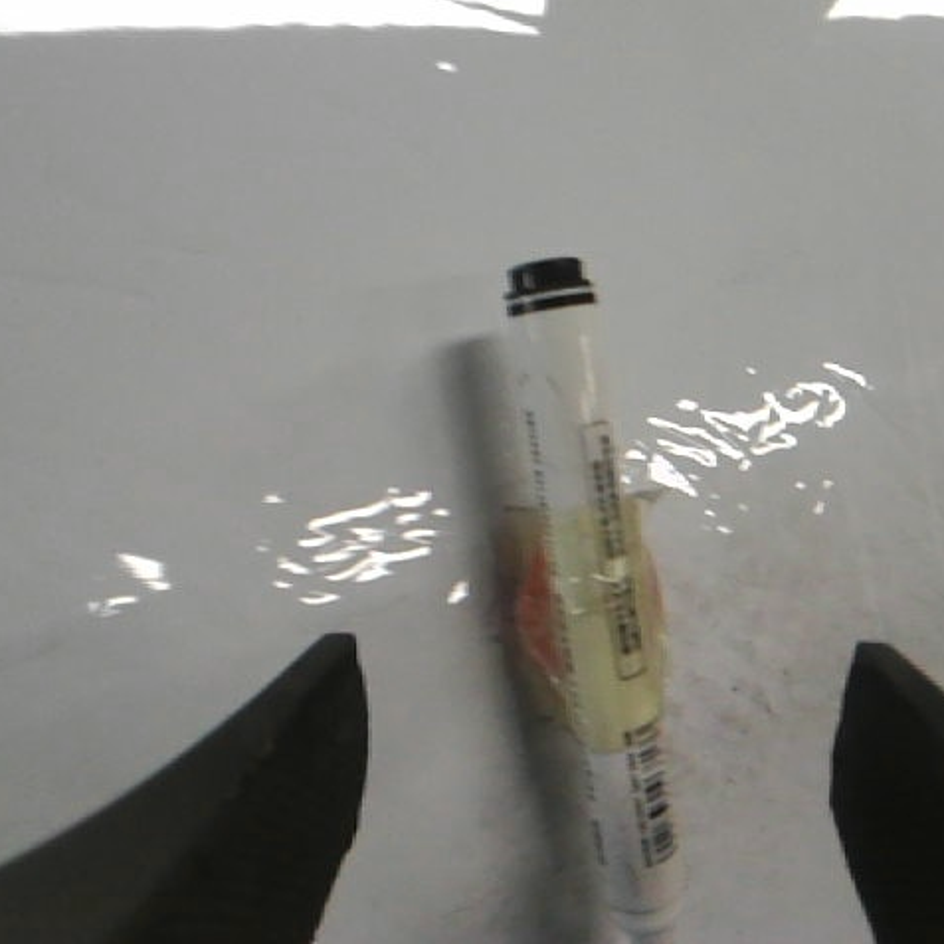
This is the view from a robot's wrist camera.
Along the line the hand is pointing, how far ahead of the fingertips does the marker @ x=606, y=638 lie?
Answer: 0.045 m
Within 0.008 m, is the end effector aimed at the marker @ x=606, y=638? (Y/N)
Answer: N
